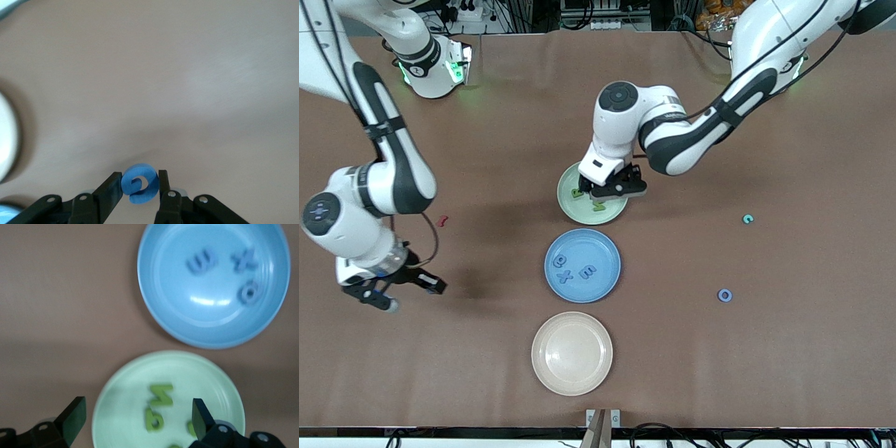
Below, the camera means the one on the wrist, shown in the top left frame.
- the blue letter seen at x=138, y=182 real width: 3 cm
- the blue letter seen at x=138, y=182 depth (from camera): 16 cm
